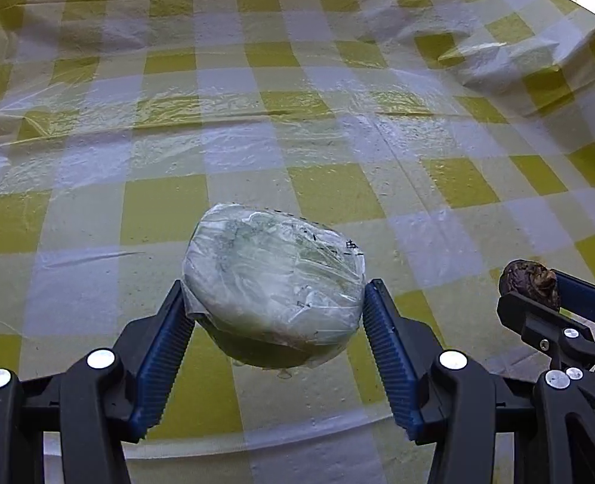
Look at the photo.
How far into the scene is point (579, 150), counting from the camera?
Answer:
~340 mm.
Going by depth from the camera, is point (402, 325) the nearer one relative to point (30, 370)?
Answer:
Yes.
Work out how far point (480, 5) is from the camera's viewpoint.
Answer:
~404 mm.
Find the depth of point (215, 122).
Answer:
~281 mm.
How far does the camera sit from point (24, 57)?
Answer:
~299 mm.
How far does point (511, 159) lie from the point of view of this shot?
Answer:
~311 mm.
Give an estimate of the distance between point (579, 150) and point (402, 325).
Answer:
~418 mm.
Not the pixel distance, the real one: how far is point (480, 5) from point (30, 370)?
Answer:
~629 mm.
